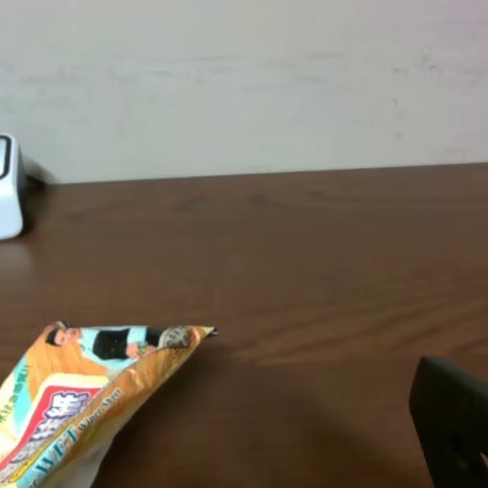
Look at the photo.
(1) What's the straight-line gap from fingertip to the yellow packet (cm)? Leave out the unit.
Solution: 17.1
